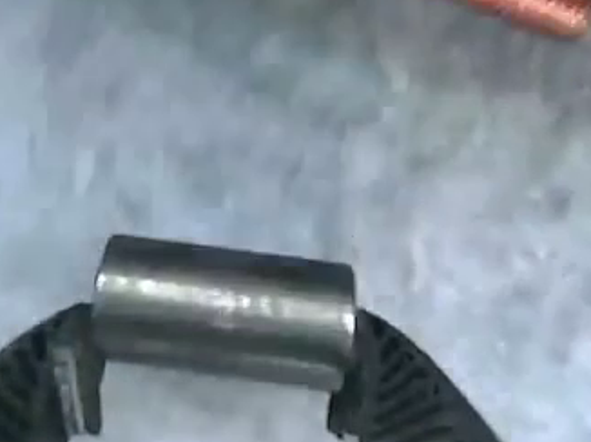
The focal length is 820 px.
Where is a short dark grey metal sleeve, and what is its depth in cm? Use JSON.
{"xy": [174, 305], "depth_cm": 10.8}
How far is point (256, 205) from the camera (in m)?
0.135
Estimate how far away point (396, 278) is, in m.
0.137
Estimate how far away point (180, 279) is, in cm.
10.9
